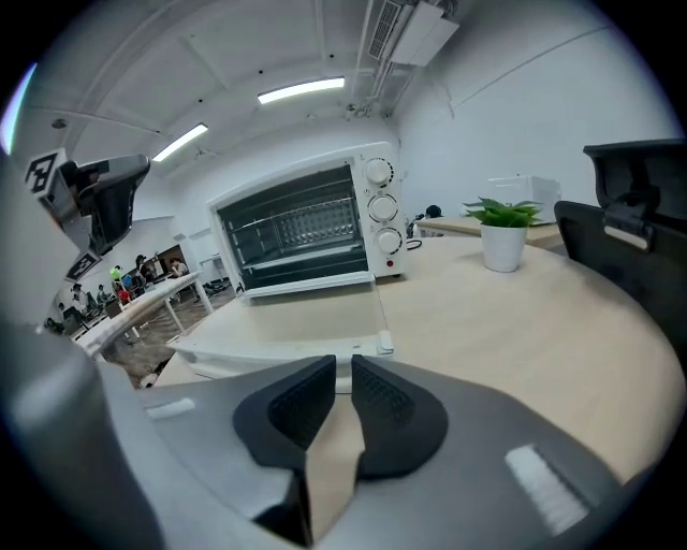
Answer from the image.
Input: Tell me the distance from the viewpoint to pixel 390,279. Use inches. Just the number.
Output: 13.4
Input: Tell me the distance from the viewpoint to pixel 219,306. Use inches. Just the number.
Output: 94.2
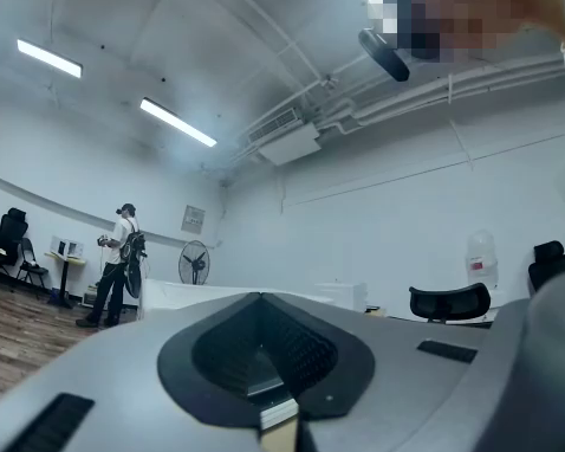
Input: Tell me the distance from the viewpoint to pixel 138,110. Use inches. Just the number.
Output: 83.0
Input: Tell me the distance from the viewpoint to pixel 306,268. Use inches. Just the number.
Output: 99.5
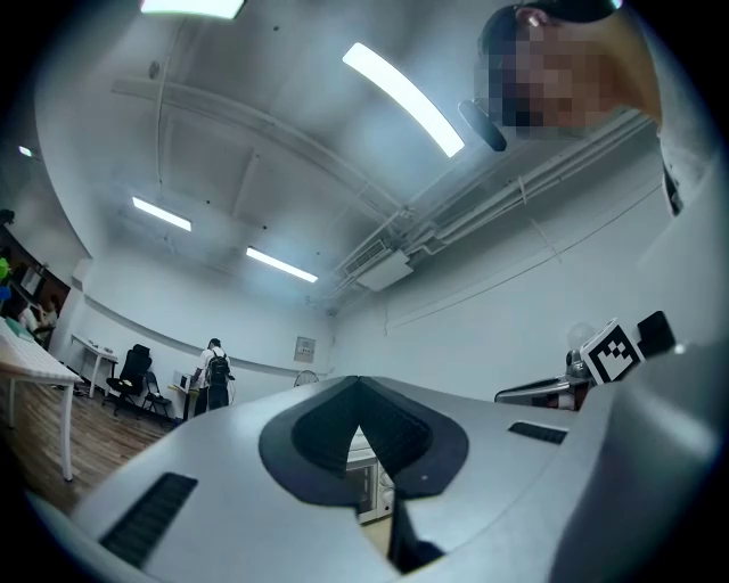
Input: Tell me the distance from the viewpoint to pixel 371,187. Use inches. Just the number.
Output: 86.6
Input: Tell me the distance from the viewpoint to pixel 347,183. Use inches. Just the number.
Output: 84.0
